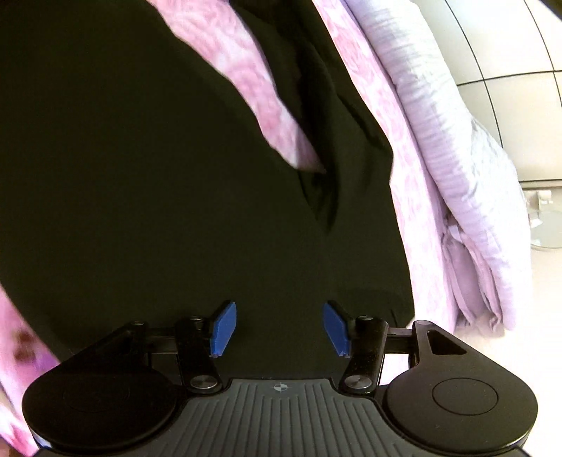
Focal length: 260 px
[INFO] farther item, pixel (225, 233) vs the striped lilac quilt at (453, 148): the striped lilac quilt at (453, 148)
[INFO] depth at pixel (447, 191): 22 inches
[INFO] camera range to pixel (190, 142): 7 inches
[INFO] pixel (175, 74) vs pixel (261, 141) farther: pixel (261, 141)
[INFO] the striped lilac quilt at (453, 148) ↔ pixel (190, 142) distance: 24 inches
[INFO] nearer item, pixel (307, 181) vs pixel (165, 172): pixel (165, 172)
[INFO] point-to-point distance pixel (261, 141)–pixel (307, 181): 3 inches
